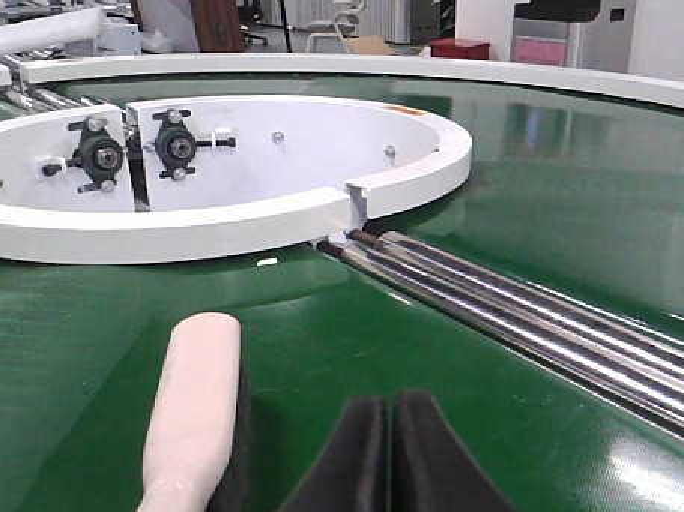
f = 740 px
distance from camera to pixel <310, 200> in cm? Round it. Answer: 68
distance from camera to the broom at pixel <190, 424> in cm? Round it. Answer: 33
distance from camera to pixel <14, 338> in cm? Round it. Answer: 53
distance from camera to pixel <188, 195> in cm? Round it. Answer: 117
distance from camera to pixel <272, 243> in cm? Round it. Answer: 65
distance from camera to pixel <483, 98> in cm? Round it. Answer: 138
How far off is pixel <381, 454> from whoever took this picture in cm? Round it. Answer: 10
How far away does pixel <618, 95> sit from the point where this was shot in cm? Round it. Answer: 135
